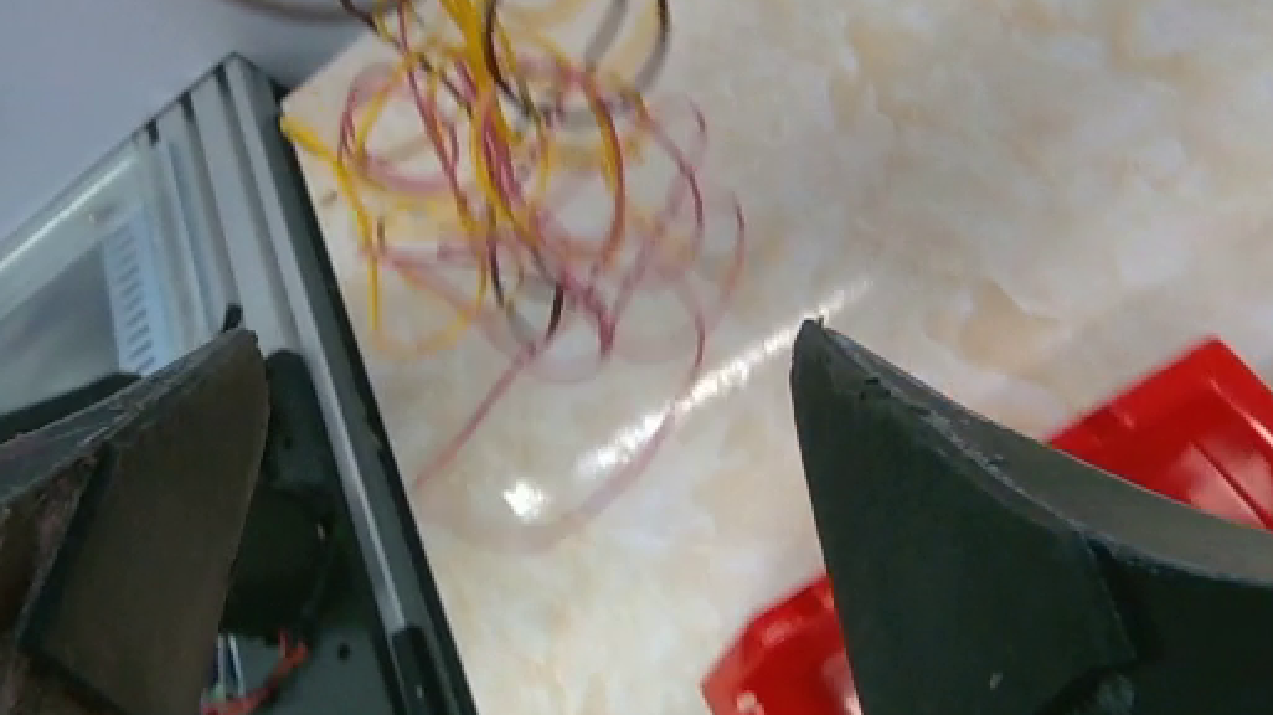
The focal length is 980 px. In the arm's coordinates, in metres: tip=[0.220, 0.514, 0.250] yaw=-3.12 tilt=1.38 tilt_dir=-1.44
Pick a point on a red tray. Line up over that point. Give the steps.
Red tray: pixel (1204, 435)
Spot straight below the gripper: (853, 554)
Offset right in the image ≈ 0.102 m
Offset up in the image ≈ 0.010 m
Image right, in the arm's axes = (cos(yaw), sin(yaw)) = (cos(-3.12), sin(-3.12)) = (-1.000, -0.022)
Image up, in the arm's axes = (-sin(yaw), cos(yaw)) = (0.022, -1.000)
Move = offset right × image right + offset up × image up = 0.102 × (-1.000, -0.022) + 0.010 × (0.022, -1.000) = (-0.102, -0.012) m
Goal = tip + move = (0.220, 0.514) + (-0.102, -0.012) = (0.118, 0.502) m
Length of the move = √((-0.102)² + (-0.012)²) = 0.103 m
Lined up before moving (within 0.02 m)? 0.103 ≥ 0.02, so no
